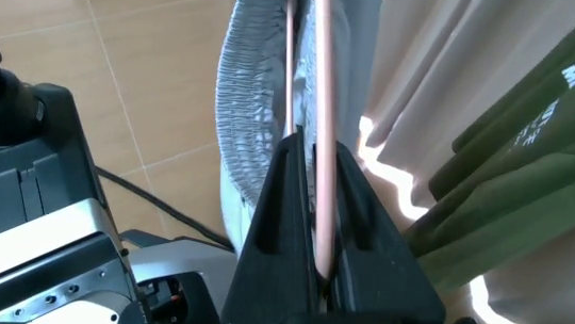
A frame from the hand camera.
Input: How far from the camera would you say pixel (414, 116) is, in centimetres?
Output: I'd estimate 98.9 centimetres.
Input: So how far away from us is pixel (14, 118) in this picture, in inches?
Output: Approximately 16.6 inches.
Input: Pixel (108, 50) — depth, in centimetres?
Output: Looks like 135.7 centimetres.
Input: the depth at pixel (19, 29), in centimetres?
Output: 136.1 centimetres from the camera.
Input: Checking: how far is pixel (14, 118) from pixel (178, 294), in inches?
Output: I'd say 19.0 inches.
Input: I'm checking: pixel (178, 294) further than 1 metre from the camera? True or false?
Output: false
